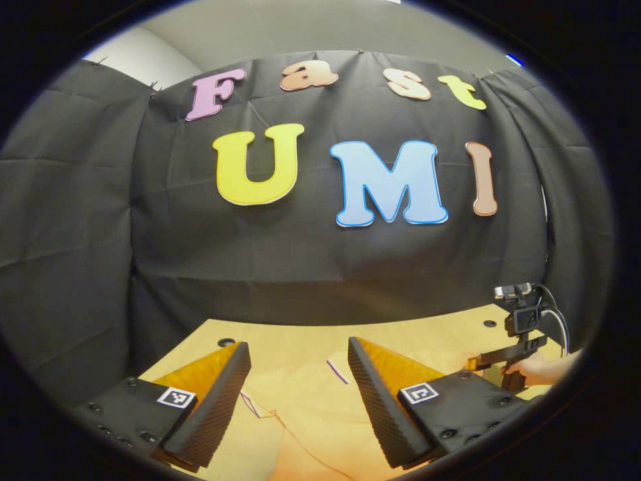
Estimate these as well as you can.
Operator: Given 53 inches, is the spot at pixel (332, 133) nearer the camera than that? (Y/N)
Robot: Y.
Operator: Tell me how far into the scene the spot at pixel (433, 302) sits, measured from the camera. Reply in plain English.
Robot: The distance between the lens and the spot at pixel (433, 302) is 26.1 inches.
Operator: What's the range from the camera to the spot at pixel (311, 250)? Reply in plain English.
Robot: The distance from the camera to the spot at pixel (311, 250) is 25.9 inches.
